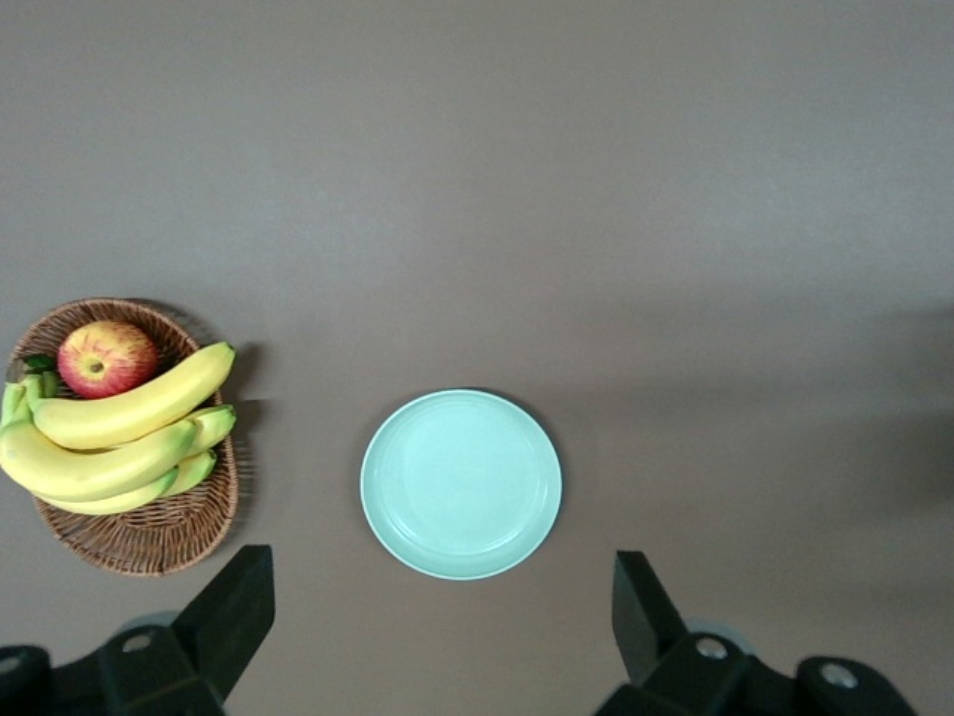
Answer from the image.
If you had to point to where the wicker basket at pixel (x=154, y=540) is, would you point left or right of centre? left
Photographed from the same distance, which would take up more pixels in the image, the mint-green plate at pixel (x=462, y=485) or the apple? the mint-green plate
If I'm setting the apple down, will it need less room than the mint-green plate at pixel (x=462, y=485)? yes
